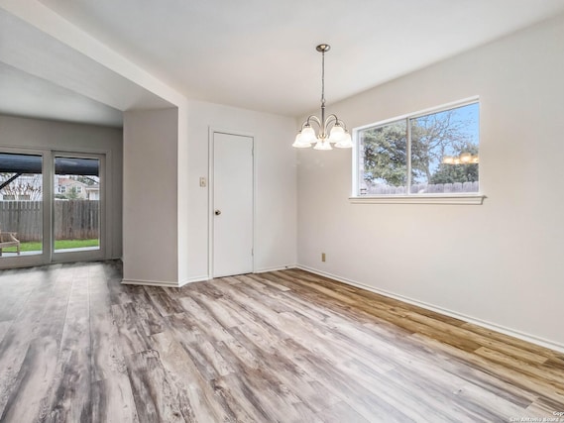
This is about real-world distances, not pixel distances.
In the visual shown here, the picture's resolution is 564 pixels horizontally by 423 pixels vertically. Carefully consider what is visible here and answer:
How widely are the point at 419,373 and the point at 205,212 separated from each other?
314 cm

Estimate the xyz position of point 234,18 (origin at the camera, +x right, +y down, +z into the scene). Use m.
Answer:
(-0.36, -1.47, 2.21)

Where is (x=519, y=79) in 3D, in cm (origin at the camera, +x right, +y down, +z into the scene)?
(193, -107, 240)

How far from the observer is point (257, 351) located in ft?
7.24

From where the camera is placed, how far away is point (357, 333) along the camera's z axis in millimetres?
2501

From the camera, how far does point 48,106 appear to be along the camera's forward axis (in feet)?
13.9

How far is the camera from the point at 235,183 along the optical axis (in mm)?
4333

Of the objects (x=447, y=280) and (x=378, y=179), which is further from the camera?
(x=378, y=179)

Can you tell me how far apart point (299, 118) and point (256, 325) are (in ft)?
11.0

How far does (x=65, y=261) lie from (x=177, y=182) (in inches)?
127

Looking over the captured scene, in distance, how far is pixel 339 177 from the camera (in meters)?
4.08

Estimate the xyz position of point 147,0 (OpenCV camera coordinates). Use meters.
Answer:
(-0.93, -1.45, 1.99)

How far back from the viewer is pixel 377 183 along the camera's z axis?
12.2ft

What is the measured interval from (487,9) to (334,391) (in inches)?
110

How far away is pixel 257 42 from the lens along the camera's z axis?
2536 mm

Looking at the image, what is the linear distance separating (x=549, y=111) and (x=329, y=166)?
7.88 feet

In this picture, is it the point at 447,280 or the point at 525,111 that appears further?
the point at 447,280

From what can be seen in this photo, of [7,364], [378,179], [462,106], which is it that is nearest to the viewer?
[7,364]

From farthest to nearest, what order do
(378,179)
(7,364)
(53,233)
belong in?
(53,233), (378,179), (7,364)

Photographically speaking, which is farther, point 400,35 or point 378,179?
point 378,179

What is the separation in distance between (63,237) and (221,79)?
4.30 meters

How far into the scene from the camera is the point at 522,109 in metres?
2.39

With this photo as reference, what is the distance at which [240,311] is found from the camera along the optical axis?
2976mm
